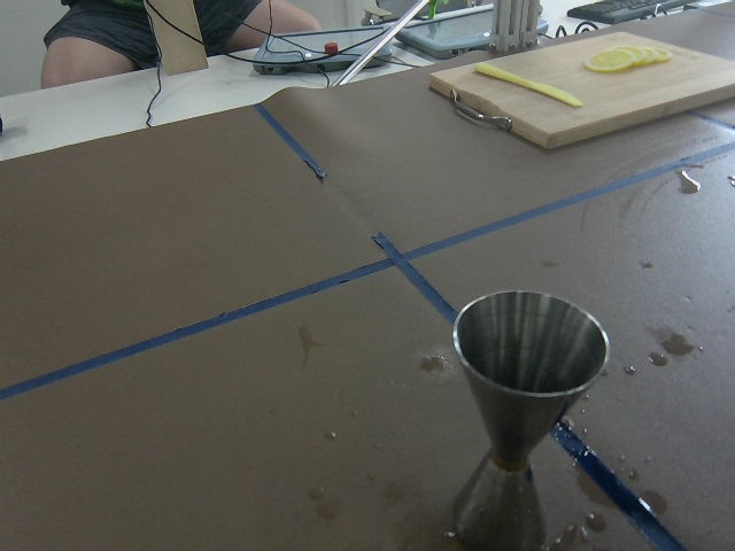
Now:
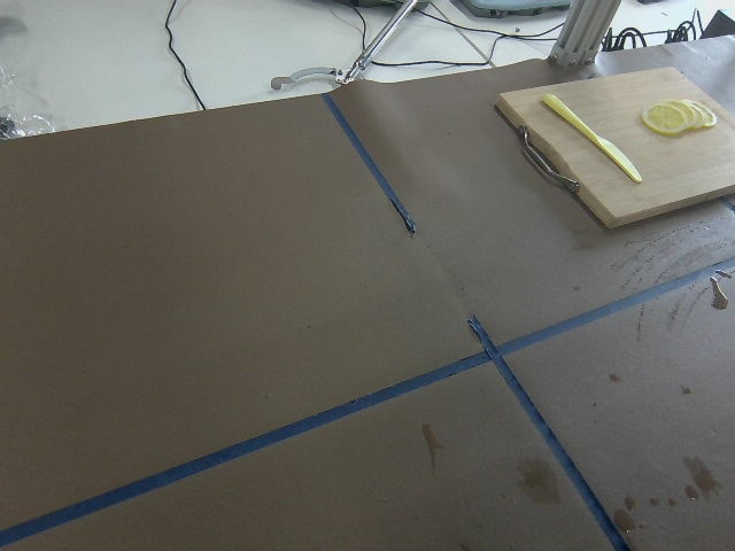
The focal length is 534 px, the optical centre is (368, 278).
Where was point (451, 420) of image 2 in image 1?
[336, 320]
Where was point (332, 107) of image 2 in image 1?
[261, 111]
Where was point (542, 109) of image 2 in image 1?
[475, 76]
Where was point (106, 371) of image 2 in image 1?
out of view
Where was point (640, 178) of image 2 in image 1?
[580, 103]
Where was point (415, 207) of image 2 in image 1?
[330, 162]
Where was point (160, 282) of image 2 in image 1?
[49, 246]
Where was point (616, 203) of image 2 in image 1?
[551, 124]
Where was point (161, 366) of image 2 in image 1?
[24, 308]
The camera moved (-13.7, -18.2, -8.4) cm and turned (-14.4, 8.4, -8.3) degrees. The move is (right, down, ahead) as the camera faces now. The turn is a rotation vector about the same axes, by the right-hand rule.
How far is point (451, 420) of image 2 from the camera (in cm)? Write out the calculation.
Match in image 1: (336, 320)
Lens distortion: small
With the camera's turn undone = (336, 320) rotated by (14.4, -8.4, 8.3) degrees = (259, 173)
Parallax in y = 173 - 420 = -247 px
Pixels from centre = 173 - 278 = -105 px
Depth = (focal length * move down - pixels from centre * move ahead) / parallax = (534 * (-18.2) - (-105) * (-8.4)) / (-247) = (-9718.8 - 882) / (-247) = -10600.8 / (-247) = 42.9 cm
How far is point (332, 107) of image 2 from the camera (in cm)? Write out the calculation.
Match in image 1: (261, 111)
Lens distortion: small
With the camera's turn undone = (261, 111) rotated by (14.4, -8.4, 8.3) degrees = (197, -87)
Parallax in y = -87 - 107 = -194 px
Pixels from centre = -87 - 278 = -365 px
Depth = (focal length * move down - pixels from centre * move ahead) / parallax = (534 * (-18.2) - (-365) * (-8.4)) / (-194) = (-9718.8 - 3066) / (-194) = -12784.8 / (-194) = 65.9 cm
